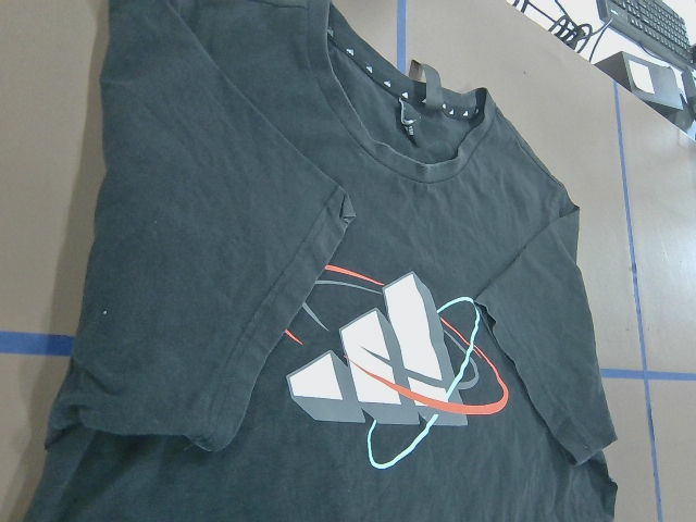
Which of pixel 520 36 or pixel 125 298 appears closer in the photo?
pixel 125 298

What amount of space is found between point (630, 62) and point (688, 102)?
11.82 inches

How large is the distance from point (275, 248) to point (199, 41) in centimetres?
13.9

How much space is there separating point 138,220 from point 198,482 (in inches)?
5.72

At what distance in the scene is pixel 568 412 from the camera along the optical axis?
0.47 m

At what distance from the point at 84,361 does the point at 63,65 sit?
6.15 inches

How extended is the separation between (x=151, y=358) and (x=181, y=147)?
0.12 m

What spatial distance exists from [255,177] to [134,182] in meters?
0.08

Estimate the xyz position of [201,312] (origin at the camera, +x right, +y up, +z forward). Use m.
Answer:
(-0.084, -0.028, 0.291)

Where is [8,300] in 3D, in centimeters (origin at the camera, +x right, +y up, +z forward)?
(-15.9, -1.7, 23.6)

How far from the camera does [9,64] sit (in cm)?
25.2

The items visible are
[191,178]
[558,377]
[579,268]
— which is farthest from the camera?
[579,268]

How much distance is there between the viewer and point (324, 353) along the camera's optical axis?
33.7 centimetres

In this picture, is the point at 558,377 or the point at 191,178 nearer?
the point at 191,178

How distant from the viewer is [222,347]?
0.964ft

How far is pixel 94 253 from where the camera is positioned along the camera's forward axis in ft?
0.84

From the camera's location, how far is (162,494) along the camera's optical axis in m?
0.26

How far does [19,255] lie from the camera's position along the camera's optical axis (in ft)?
0.79

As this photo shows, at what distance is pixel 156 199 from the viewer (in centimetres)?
28.2

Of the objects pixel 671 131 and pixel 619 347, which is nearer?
pixel 619 347

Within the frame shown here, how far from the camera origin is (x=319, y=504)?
31.4cm

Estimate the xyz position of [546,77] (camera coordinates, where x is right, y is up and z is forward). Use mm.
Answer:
(229, 216, 585)

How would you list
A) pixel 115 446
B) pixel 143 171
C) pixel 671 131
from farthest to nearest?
1. pixel 671 131
2. pixel 143 171
3. pixel 115 446
